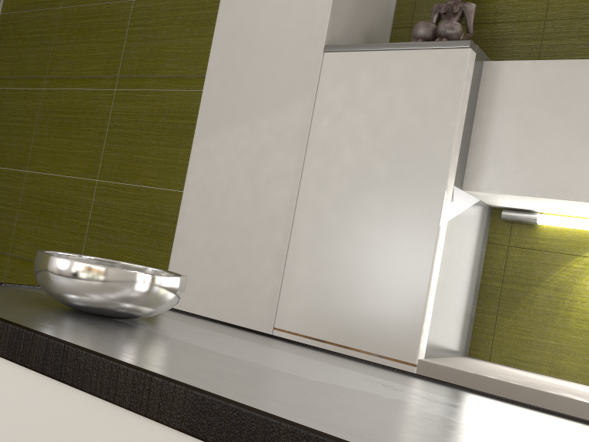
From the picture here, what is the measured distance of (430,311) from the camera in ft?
6.98

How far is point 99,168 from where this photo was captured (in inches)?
118

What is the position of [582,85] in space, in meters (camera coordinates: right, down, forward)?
(0.86, -0.41, 2.08)

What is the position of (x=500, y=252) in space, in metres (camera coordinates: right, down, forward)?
(0.73, 0.11, 2.47)

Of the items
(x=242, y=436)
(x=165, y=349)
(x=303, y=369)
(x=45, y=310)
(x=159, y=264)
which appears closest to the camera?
(x=242, y=436)

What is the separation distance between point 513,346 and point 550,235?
1.33 feet

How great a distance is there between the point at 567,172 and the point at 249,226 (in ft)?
3.54

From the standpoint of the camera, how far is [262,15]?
2.62 metres

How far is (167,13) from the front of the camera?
2.90 meters

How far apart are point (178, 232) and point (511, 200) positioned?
4.08 ft

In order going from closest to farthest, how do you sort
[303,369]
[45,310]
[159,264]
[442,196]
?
1. [303,369]
2. [45,310]
3. [442,196]
4. [159,264]

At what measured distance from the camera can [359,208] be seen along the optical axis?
2273 mm

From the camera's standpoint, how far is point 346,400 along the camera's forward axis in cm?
97

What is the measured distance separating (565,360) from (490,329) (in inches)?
10.3

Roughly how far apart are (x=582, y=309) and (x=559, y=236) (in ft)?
0.84

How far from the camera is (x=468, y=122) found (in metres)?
2.21

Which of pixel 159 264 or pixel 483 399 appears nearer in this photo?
pixel 483 399

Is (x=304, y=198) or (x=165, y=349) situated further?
(x=304, y=198)

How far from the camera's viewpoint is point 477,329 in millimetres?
2478

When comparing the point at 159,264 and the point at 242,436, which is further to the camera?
the point at 159,264

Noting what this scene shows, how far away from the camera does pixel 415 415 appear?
96 cm

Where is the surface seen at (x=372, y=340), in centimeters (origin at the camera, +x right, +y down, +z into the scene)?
(25, 38, 218)

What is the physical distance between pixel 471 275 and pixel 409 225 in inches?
15.4
